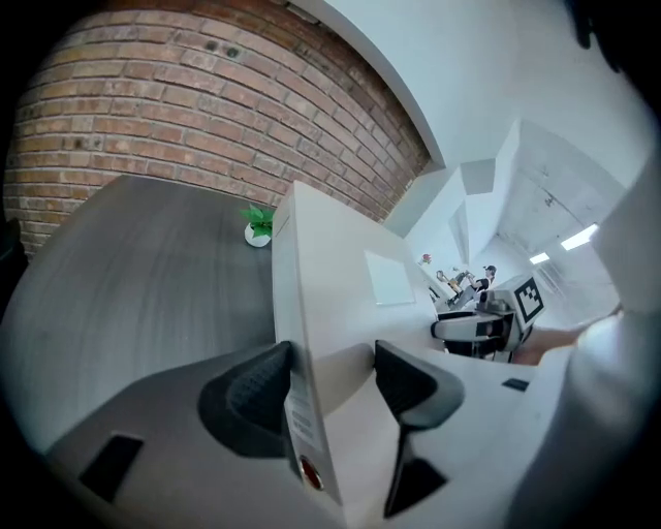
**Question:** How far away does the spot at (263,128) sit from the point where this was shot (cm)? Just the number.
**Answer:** 38.7

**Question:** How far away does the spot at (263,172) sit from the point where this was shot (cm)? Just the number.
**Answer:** 48.9

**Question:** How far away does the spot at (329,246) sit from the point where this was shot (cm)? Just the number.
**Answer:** 10.7

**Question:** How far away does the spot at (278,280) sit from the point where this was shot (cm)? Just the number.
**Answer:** 10.3

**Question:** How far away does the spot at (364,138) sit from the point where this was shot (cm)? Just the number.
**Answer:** 55.3

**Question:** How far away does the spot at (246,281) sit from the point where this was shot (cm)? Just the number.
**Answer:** 26.5

